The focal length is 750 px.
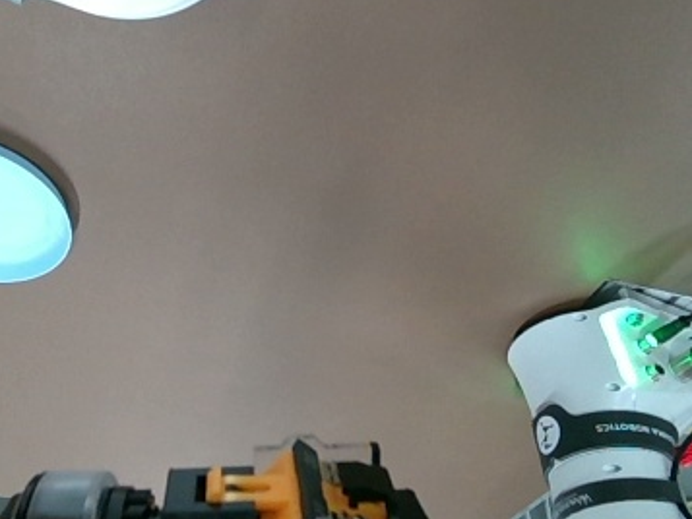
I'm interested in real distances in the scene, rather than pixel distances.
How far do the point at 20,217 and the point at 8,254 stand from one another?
0.203 ft

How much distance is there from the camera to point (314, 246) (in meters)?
0.709

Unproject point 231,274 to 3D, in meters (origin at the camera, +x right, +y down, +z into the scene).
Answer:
(-0.114, 0.014, 0.737)

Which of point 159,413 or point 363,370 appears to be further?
point 159,413

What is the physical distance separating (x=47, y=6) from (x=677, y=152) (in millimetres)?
502

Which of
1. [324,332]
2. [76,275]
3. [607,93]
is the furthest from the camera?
[324,332]

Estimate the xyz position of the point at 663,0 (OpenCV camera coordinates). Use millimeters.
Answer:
(213, -175, 527)

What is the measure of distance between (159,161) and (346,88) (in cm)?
17.0

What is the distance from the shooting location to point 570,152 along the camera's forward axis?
2.065 feet

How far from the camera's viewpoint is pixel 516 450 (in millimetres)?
1046

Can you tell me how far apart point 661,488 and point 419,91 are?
38.7 cm

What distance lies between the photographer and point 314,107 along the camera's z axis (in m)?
0.582

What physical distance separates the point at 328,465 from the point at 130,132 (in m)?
0.504

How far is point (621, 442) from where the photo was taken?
68.6 cm

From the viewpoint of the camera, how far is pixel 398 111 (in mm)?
589

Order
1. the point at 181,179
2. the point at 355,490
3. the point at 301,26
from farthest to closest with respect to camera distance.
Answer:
the point at 181,179 > the point at 301,26 > the point at 355,490

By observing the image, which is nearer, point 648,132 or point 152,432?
point 648,132

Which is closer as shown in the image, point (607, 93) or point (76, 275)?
point (607, 93)

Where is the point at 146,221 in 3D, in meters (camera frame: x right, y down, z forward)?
(-0.184, -0.035, 0.676)

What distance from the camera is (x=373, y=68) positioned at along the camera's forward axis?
55.7 centimetres

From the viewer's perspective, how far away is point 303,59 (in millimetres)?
548

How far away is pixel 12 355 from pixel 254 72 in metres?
0.501

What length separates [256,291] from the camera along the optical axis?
76.0 centimetres
